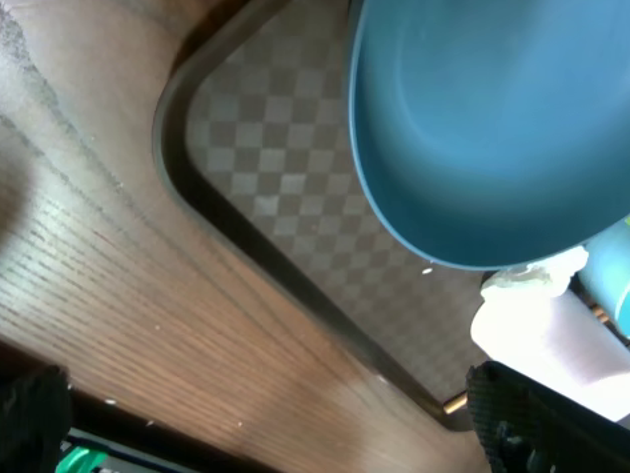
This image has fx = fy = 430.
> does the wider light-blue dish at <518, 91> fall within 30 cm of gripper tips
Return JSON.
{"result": true}
